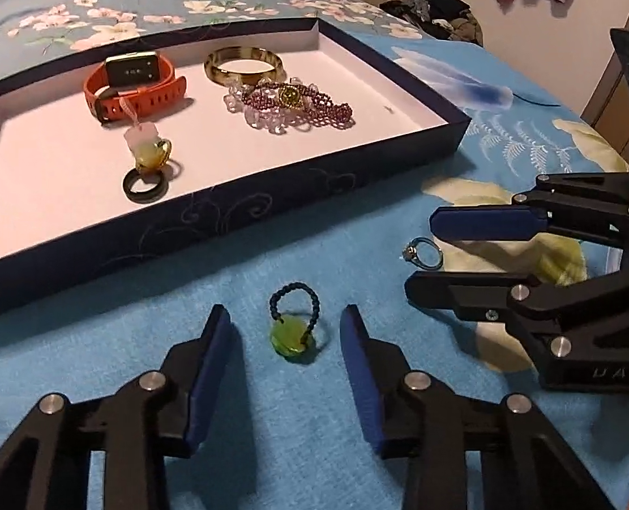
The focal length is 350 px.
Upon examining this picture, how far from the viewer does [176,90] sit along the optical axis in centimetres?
19.5

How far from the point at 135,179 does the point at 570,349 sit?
0.196 meters

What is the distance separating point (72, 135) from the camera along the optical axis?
6.70 inches

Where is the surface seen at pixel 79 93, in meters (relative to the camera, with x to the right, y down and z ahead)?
(-0.175, -0.119, 0.197)

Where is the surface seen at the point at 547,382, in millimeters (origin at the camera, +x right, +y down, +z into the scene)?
(72, 41, 85)

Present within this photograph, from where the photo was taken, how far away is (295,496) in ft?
0.315

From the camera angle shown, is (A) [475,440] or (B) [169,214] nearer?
(A) [475,440]

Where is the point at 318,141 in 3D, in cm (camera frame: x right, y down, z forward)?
(0.3, -6.8, 20.3)

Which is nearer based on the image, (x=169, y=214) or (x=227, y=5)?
(x=169, y=214)

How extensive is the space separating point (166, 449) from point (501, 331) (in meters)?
0.149

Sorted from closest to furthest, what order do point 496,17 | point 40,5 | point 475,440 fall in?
1. point 475,440
2. point 40,5
3. point 496,17

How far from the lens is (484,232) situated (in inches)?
6.19

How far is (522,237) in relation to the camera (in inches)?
5.81

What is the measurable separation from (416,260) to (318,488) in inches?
4.34

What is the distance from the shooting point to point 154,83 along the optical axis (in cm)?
21.5

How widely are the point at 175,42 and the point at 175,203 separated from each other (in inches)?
7.48

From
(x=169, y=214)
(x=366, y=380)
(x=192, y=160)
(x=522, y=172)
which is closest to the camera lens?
(x=366, y=380)

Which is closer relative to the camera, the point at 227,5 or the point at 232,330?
the point at 232,330

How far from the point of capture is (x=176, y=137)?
0.603 ft

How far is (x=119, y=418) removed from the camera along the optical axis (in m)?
0.062

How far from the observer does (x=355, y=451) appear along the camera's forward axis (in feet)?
0.357

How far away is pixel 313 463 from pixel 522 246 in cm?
16.7

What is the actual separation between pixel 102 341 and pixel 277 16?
705 millimetres
